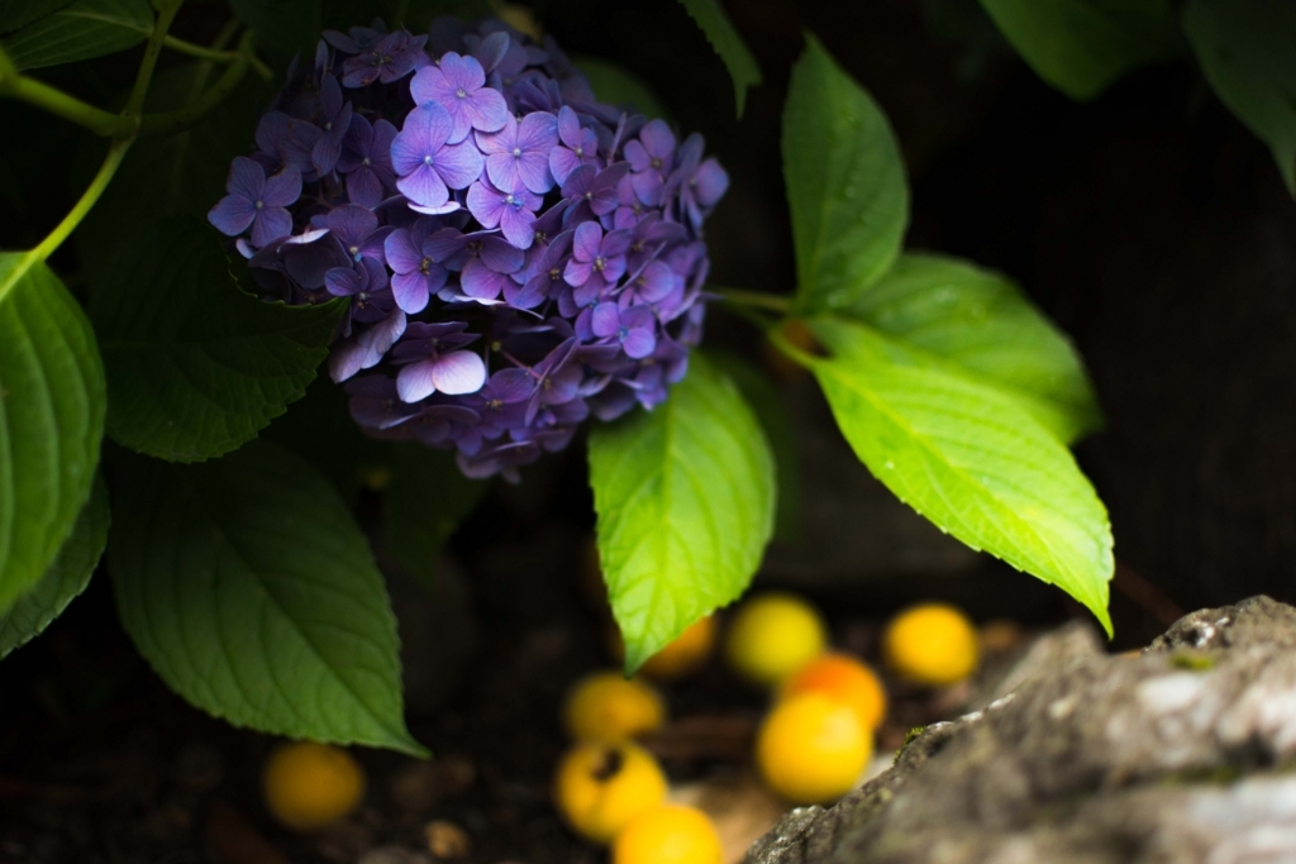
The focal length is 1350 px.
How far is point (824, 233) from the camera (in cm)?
47.5
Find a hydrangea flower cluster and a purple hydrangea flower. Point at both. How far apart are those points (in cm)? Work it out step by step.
Hydrangea flower cluster: pixel (477, 235), depth ≈ 36.4 cm
Purple hydrangea flower: pixel (257, 203), depth ≈ 36.8 cm
Difference across the image ≈ 6.1 cm
Depth difference = 36.8 - 36.4 = 0.4 cm
Total distance = √(difference across the image² + depth difference²) = √(6.1² + 0.4²) = 6.1 cm
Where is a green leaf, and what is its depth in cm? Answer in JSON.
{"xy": [681, 506], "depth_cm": 43.6}
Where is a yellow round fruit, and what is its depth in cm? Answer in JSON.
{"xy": [811, 749], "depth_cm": 49.2}
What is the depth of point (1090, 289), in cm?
60.3
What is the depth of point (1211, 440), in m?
0.537
